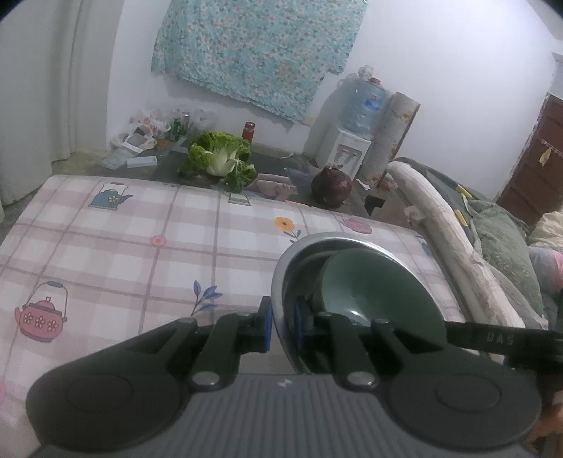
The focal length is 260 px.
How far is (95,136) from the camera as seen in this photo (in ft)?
3.870

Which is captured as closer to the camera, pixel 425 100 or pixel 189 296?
pixel 189 296

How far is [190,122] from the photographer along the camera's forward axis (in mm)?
1626

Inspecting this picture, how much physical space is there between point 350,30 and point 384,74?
16.44 inches

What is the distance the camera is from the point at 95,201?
32.3 cm

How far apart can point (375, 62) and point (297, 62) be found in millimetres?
579

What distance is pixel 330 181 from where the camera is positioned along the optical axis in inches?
23.19

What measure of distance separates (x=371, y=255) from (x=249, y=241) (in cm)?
20.5

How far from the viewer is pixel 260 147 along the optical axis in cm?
191.6

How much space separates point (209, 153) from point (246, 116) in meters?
1.473

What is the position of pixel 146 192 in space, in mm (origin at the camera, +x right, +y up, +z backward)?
(-221, 76, -376)

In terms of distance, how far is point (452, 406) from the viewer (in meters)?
0.041

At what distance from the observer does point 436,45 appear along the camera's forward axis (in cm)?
137.3

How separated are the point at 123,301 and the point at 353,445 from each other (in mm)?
270

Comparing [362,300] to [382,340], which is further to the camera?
[362,300]

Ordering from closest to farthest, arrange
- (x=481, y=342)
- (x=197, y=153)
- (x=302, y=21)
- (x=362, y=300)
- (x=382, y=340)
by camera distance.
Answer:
(x=382, y=340) < (x=481, y=342) < (x=362, y=300) < (x=197, y=153) < (x=302, y=21)

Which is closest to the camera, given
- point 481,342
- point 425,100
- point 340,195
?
point 481,342

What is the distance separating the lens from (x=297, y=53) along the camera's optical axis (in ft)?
4.911

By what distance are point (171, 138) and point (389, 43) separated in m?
1.715

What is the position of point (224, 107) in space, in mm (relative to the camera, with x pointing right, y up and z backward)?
(-436, 974, -1719)

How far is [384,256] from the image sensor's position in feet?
0.669

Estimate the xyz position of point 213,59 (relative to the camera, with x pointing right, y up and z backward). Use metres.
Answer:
(-0.483, 1.247, -1.455)

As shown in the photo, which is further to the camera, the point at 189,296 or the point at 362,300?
the point at 189,296
